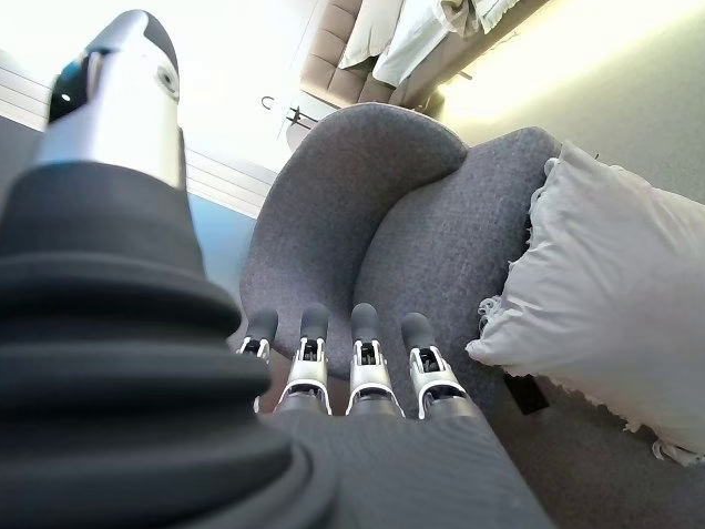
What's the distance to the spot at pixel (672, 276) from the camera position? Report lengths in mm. Somewhere near 479 mm.
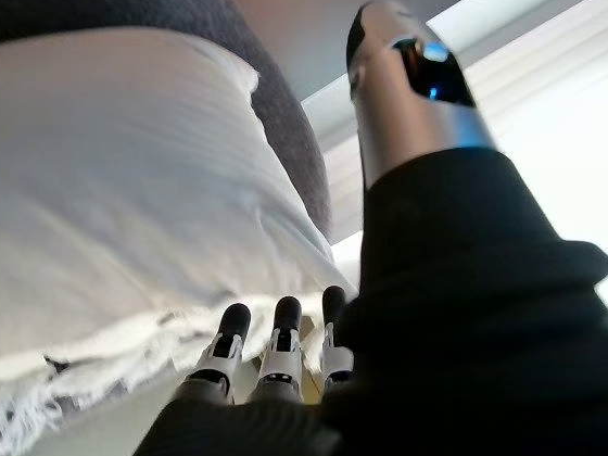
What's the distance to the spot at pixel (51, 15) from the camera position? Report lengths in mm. Somewhere near 484 mm.
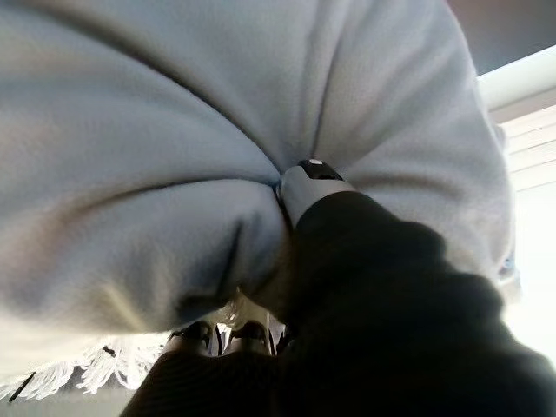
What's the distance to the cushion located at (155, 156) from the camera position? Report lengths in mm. Somewhere near 72 mm.
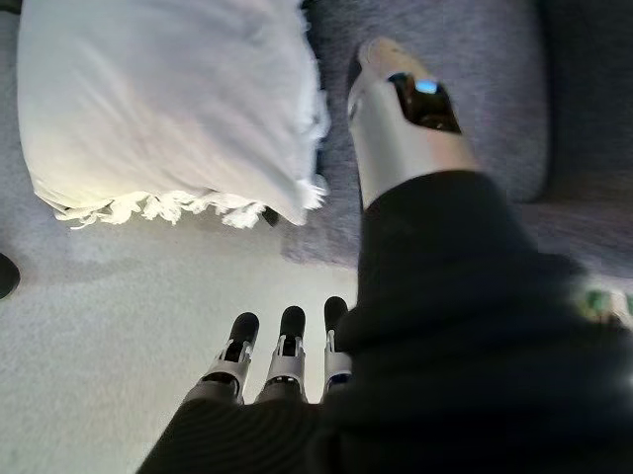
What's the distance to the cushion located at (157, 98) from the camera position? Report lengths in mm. Somewhere near 220 mm.
